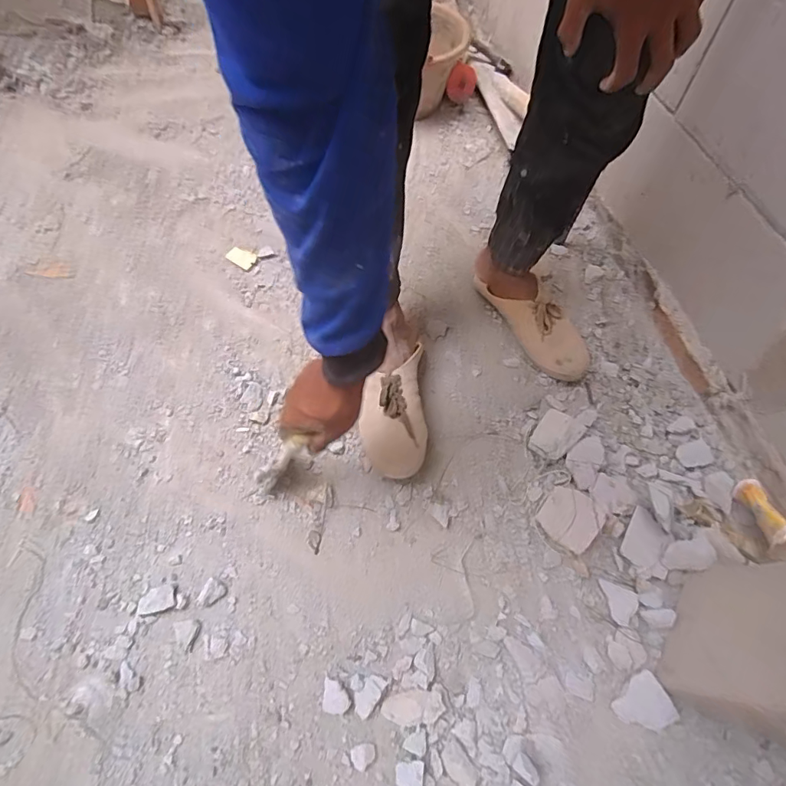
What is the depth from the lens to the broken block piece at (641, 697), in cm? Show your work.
Opposite edges: (631, 676), (668, 726)
True size across the view ≈ 7.3 cm
Apparent size = √((668 − 631)² + (726 − 676)²) = 62 px
Focal length ≈ 490 px
Depth = focal length × true size / apparent size = 490 × 7.3 / 62 = 57.7 cm
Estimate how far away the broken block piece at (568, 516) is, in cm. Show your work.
Opposite edges: (543, 501), (596, 537)
True size across the view ≈ 8.7 cm
Apparent size = √((596 − 543)² + (537 − 501)²) = 64 px
Depth = focal length × true size / apparent size = 490 × 8.7 / 64 = 66.6 cm
